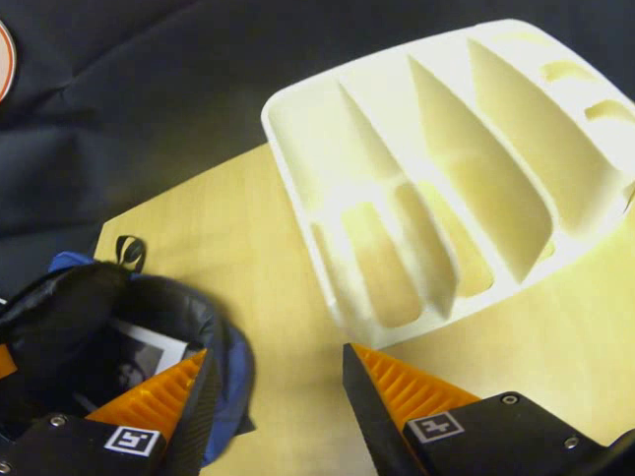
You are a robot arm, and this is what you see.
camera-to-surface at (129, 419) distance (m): 0.078
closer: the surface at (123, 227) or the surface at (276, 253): surface at (276, 253)
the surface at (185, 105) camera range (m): 0.398
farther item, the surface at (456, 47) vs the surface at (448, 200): surface at (448, 200)
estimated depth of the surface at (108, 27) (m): 0.237
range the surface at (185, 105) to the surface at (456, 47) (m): 0.378
